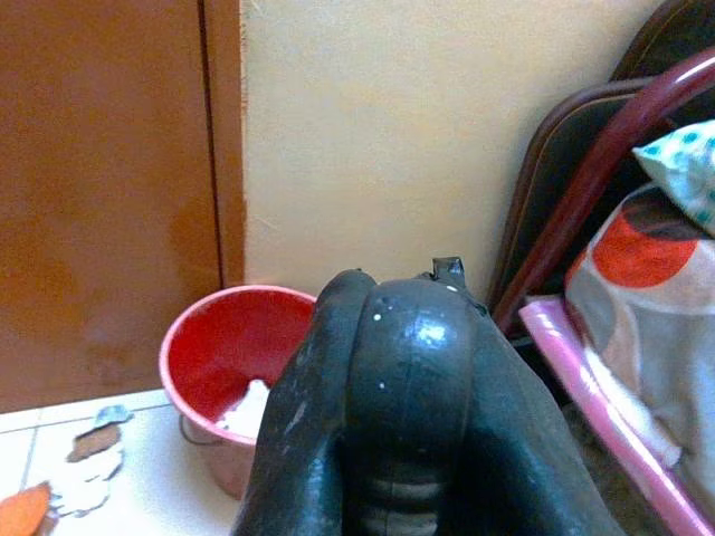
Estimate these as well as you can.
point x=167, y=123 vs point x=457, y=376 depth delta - 484 mm
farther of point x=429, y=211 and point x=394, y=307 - Point x=429, y=211
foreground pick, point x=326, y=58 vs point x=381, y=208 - Point x=326, y=58
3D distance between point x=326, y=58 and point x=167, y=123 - 207 mm
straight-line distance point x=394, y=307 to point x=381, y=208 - 662 mm
